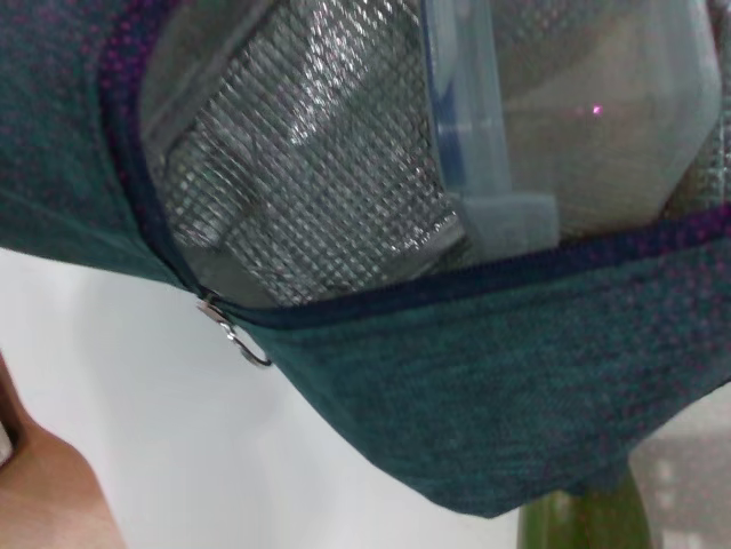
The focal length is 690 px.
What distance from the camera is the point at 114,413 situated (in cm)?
36.2

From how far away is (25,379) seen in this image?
15.40 inches

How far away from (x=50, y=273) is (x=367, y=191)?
20.5 centimetres

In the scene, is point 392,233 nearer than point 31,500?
Yes

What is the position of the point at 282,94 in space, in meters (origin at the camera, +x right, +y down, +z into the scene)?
(-0.037, -0.075, 0.285)

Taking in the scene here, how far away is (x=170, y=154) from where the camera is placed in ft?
0.916

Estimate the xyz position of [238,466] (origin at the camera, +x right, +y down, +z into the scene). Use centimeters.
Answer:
(-6.5, 9.1, 33.4)

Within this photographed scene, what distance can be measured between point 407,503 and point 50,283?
234 mm

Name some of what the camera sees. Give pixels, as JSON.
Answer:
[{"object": "lunch box", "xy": [571, 127]}]

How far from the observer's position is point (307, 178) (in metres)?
0.292

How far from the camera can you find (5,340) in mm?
400

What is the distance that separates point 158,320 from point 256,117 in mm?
131

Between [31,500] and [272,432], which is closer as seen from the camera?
[272,432]

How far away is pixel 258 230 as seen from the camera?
294mm

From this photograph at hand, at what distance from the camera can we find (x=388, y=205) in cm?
29.7

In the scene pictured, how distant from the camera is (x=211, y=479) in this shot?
33.8 cm

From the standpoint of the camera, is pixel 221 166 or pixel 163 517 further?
pixel 163 517

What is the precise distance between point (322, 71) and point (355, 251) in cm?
7.6
